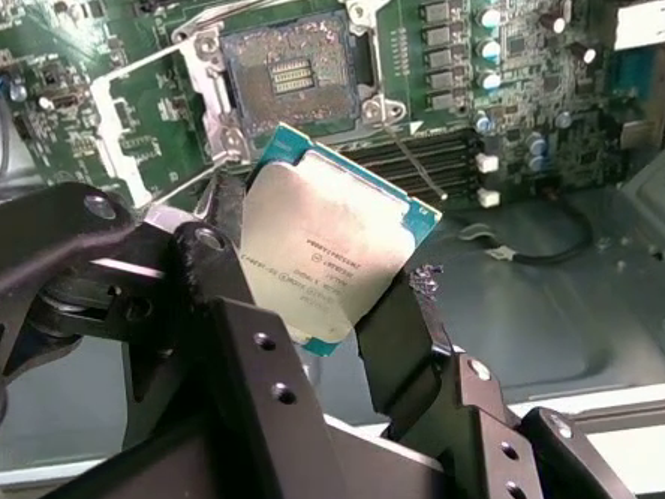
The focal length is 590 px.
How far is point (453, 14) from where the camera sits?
0.917 feet

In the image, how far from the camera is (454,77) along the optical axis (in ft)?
0.97

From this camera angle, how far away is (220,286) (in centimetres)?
9.7

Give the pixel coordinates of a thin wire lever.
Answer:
(420,170)

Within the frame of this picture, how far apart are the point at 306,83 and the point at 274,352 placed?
0.741ft

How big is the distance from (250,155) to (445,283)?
11.8cm

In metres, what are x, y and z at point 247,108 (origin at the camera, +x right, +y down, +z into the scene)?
(-0.042, -0.069, 0.293)

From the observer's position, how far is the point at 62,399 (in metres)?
0.26

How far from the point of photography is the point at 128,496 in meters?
0.06

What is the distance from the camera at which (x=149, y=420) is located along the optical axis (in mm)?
93

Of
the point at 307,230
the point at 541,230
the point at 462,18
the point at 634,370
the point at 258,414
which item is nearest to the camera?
the point at 258,414

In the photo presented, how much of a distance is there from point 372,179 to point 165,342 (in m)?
0.06

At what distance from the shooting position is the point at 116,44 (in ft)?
0.90

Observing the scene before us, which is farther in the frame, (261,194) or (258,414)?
(261,194)

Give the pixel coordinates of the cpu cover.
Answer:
(107, 132)

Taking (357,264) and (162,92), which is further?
(162,92)

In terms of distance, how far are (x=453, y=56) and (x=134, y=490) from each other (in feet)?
0.88

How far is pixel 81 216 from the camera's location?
9.4 cm

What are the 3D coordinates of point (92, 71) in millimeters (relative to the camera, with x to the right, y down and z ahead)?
(-117, -87, 281)
